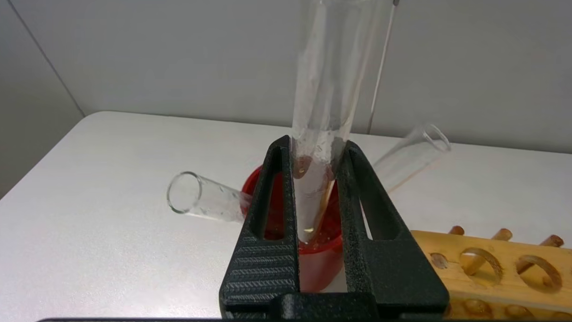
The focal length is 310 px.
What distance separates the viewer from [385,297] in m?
0.066

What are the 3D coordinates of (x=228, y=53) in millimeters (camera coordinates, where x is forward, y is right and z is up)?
(340, -65, 122)

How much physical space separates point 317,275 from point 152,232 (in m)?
0.178

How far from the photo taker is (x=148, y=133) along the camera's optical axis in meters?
0.406

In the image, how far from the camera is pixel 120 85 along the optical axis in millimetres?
400

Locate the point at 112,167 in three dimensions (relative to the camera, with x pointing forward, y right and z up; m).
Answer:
(0.364, -0.209, -0.008)

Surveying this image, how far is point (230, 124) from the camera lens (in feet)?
1.352

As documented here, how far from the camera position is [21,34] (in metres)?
0.364

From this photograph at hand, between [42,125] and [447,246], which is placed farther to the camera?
[42,125]

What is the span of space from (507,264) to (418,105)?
0.215 metres

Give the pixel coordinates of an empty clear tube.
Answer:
(329,83)

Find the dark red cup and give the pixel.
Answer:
[313,266]

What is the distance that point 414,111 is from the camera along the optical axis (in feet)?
1.166

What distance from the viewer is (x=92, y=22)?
1.108 ft

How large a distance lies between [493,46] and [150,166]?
0.387 m

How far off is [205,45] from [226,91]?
0.199ft

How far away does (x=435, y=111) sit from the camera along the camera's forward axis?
1.149ft

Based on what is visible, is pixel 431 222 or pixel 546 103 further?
pixel 546 103

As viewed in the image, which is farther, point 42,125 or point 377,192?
point 42,125
